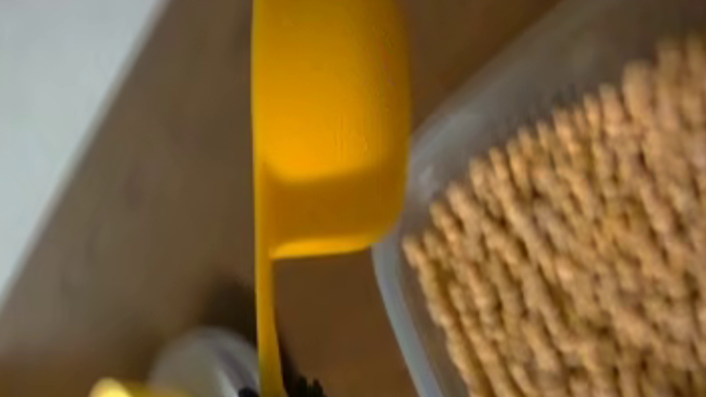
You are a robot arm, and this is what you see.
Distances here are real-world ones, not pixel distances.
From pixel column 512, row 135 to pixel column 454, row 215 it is 32 mm.
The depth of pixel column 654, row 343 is 186 mm.
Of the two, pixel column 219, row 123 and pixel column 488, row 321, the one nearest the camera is pixel column 488, row 321.
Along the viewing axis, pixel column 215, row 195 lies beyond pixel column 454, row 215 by 219 mm.
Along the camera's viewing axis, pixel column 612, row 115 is 198 mm out.
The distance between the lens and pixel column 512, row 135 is 211 mm.
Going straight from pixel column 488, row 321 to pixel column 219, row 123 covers 279 mm.
